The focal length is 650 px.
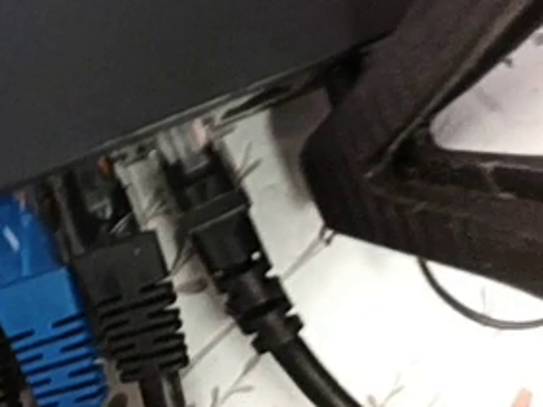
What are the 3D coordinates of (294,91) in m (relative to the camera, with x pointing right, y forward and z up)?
(0.004, 0.108, 0.019)

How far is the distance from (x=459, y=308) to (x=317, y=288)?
0.028 meters

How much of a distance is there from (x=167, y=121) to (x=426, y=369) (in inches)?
2.66

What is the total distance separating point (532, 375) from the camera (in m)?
0.122

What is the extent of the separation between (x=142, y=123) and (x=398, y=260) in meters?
0.056

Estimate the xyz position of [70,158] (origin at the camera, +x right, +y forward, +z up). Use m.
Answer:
(-0.027, 0.085, 0.006)

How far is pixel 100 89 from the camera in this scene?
8.7 cm

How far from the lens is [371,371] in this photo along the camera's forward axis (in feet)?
0.383

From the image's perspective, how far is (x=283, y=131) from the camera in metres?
0.117

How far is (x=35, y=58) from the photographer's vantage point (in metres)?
0.086

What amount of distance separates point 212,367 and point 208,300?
0.039 feet

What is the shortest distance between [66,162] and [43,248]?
1.5 cm

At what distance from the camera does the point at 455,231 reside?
0.289 feet

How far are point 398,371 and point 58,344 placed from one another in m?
0.061

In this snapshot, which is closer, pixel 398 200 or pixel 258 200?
pixel 398 200

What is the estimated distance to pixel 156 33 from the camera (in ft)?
0.292

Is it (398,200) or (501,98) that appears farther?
(501,98)

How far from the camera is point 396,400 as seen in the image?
11.7cm

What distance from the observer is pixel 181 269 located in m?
0.112

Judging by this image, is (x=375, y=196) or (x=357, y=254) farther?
(x=357, y=254)

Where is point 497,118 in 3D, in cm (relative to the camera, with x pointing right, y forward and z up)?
(4.5, 12.5, 1.6)
